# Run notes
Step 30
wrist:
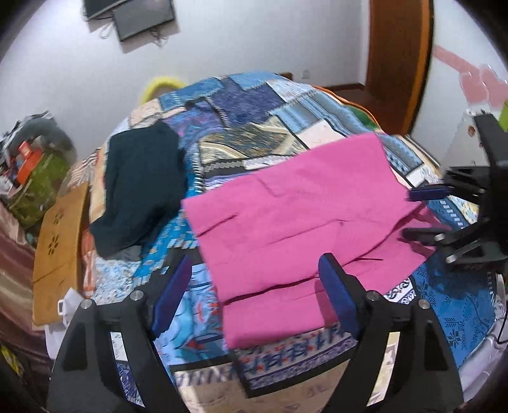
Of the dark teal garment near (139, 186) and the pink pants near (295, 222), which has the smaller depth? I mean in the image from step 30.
The pink pants
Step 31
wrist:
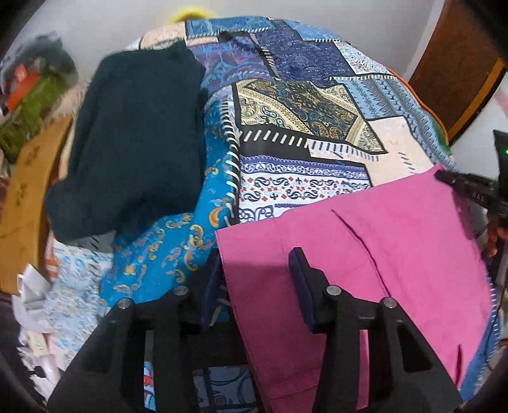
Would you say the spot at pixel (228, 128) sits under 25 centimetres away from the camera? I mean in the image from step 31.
Yes
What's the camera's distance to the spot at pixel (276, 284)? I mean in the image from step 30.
Approximately 14.9 centimetres
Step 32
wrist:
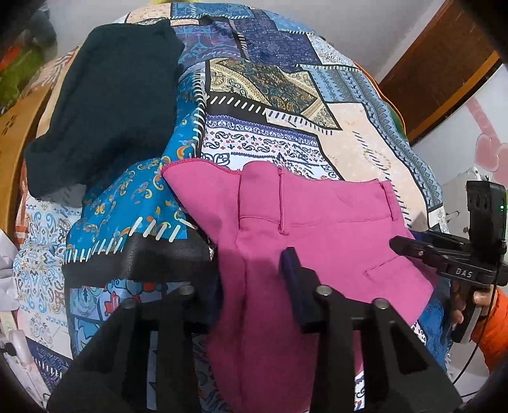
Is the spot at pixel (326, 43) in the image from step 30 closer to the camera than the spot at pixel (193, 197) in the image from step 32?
No
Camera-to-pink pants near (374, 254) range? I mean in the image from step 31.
Approximately 11.9 centimetres
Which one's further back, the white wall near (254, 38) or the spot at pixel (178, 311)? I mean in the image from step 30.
The white wall near (254, 38)
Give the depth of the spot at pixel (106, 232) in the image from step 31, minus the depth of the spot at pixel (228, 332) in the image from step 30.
3.9 centimetres
